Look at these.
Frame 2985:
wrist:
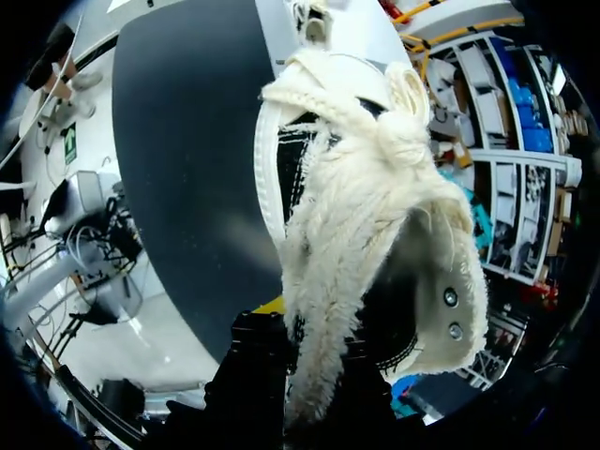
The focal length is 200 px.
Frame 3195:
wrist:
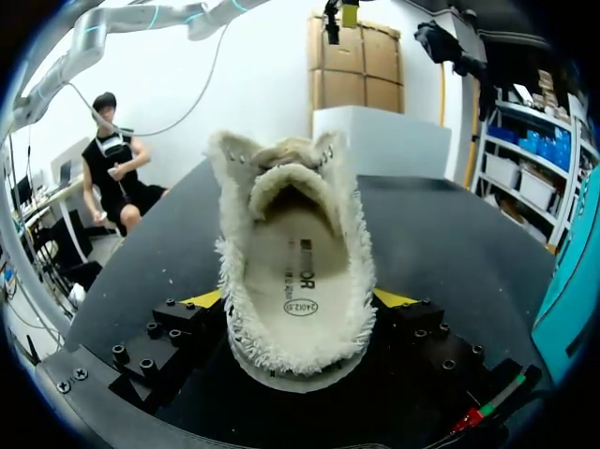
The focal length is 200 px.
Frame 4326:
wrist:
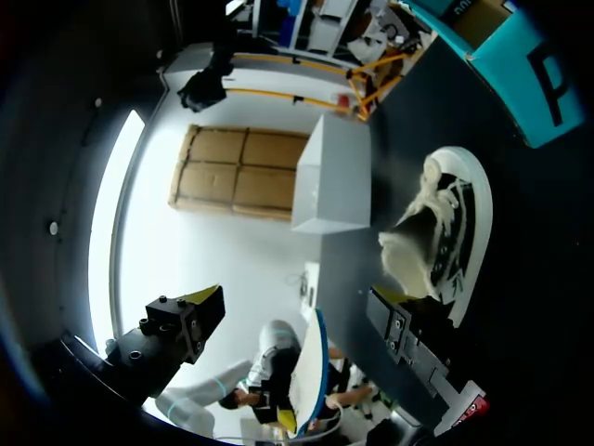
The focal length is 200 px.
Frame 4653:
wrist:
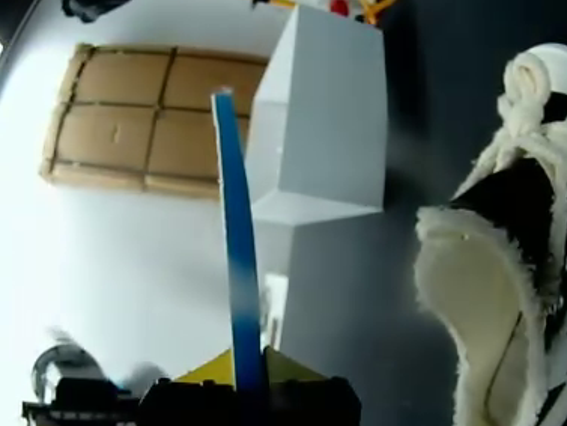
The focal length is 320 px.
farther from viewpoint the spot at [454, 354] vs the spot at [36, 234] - The spot at [36, 234]
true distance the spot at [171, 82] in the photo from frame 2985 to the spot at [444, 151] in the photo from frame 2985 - 1903 mm
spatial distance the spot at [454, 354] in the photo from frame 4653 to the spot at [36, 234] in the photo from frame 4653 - 1807 mm
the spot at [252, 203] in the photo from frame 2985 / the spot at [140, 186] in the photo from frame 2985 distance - 235 mm
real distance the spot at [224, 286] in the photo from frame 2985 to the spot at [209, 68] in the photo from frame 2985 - 462 mm
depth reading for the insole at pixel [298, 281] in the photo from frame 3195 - 111 mm
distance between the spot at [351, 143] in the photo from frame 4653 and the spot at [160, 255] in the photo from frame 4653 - 1306 mm
